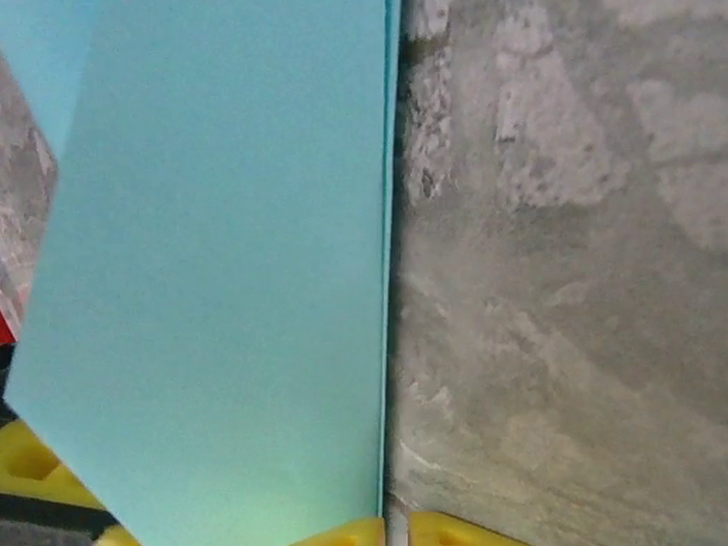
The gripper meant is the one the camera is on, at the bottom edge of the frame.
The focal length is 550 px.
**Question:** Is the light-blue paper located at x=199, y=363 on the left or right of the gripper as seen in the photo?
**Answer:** left

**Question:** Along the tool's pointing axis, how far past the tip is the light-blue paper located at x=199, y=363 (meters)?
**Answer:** 0.012 meters

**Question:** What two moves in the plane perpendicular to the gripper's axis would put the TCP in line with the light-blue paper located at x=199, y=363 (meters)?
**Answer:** 0.033 meters to the left, 0.028 meters up

